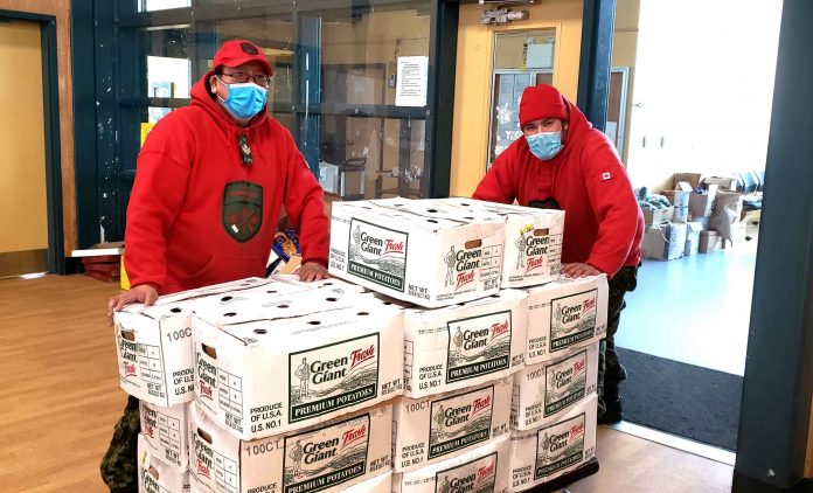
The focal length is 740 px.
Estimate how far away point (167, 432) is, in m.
1.833
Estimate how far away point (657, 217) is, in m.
7.508
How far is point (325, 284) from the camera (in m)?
2.021
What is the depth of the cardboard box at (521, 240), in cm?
210.2
